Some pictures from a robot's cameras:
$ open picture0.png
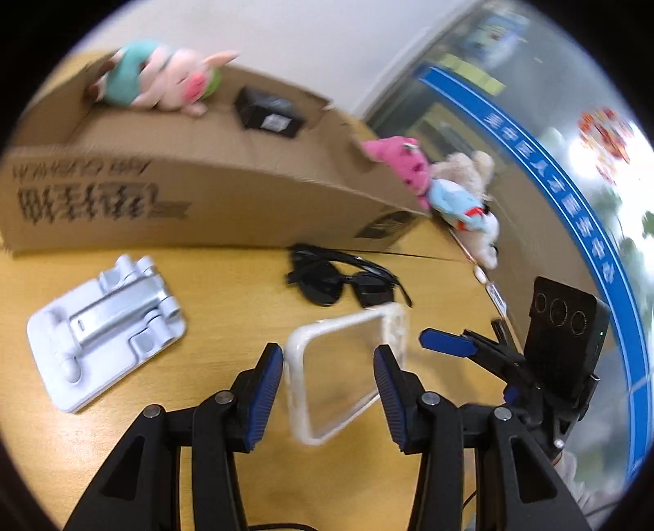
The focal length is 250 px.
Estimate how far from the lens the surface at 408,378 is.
8.8 cm.
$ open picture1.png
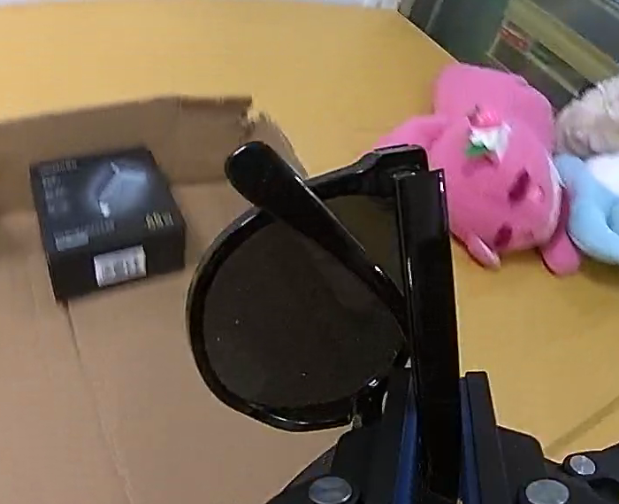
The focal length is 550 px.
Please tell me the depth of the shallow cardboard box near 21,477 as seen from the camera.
Somewhere near 26.2 cm.
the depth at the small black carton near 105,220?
Depth: 34.9 cm.
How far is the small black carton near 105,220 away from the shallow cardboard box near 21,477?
I'd say 17.2 cm.
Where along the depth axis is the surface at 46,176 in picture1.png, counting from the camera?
It's 36.4 cm away.
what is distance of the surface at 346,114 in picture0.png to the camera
88.1 cm or so.
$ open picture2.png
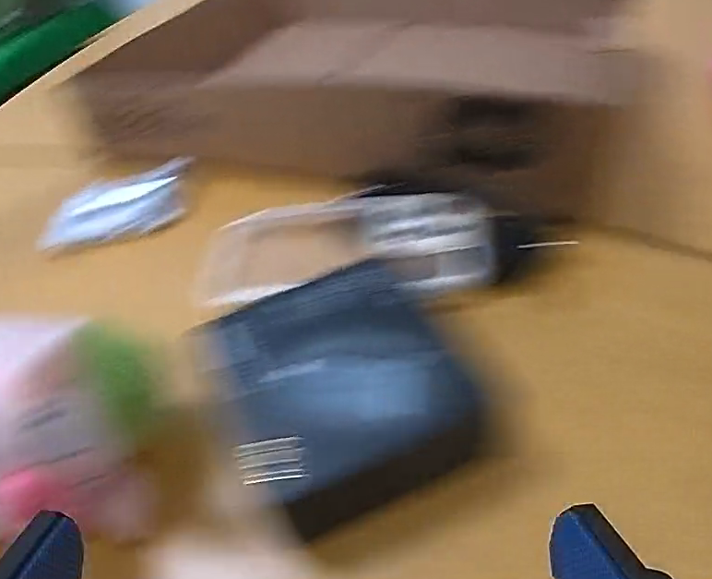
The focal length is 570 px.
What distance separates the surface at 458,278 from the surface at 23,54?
Roughly 130.5 cm in a straight line.
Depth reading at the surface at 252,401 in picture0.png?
Maybe 7.4 cm.
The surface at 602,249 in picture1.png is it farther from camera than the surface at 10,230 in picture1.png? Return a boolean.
true
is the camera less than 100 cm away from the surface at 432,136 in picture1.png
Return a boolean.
true
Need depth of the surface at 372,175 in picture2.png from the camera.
Close to 34.6 cm.
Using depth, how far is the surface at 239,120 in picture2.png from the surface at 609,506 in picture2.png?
Estimated: 30.5 cm.
